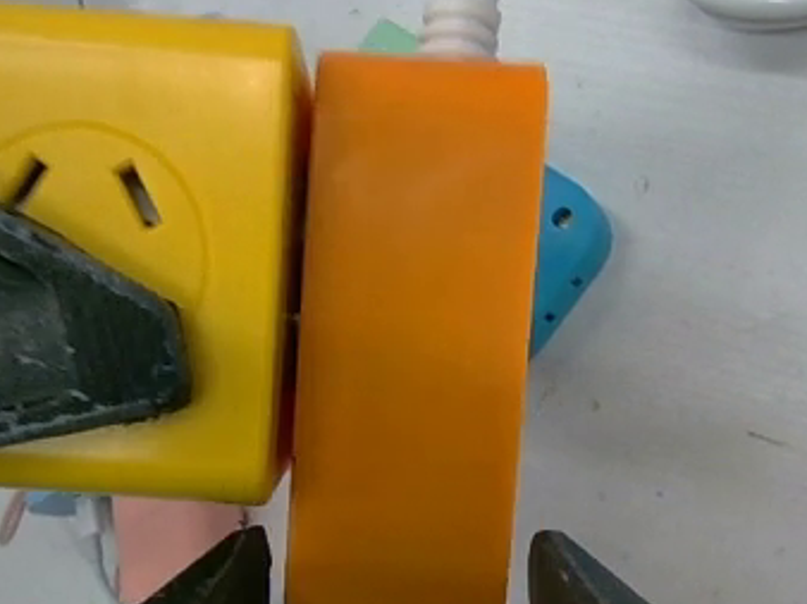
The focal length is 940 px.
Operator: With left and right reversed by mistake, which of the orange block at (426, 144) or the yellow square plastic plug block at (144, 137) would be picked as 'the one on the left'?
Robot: The orange block
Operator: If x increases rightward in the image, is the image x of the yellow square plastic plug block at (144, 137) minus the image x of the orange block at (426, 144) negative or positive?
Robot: Negative
